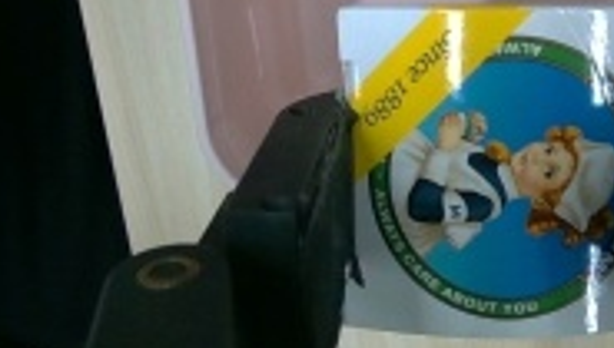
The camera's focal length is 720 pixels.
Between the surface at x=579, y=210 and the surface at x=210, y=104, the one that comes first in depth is the surface at x=579, y=210.
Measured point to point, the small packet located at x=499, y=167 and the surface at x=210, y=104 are 11.8 cm apart.
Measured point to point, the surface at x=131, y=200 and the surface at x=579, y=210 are 27.6 cm apart.
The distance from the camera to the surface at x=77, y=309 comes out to 44.0 cm.
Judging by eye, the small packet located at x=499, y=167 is 9.3 cm from the camera.
